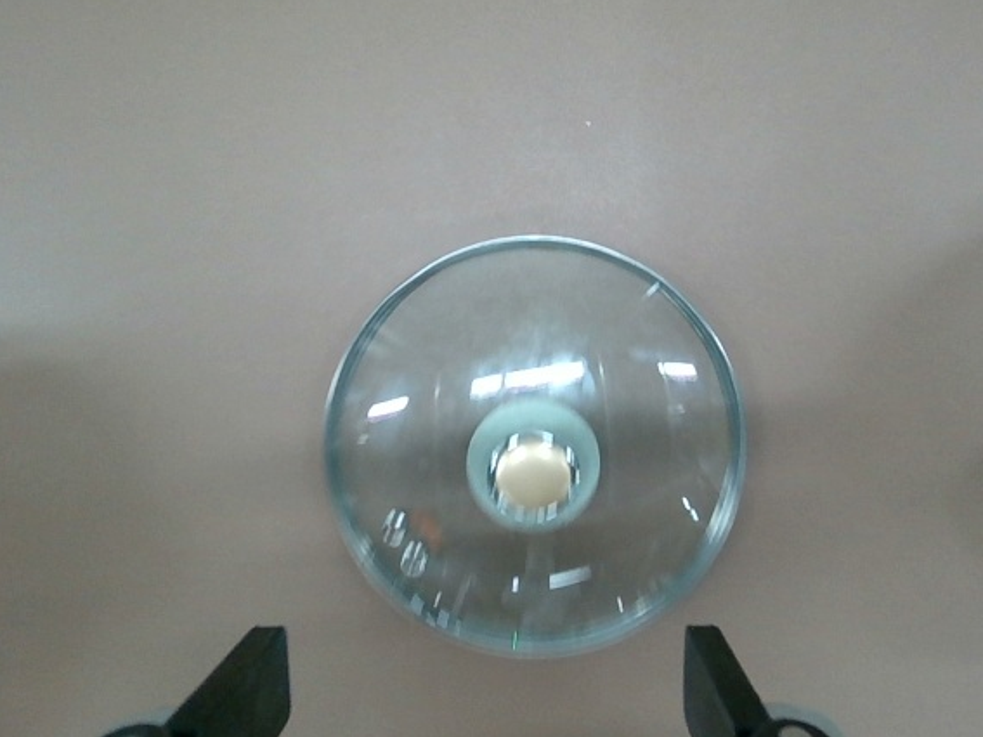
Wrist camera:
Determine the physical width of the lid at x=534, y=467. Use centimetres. 23.6 cm
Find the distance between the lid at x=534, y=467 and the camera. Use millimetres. 334 mm
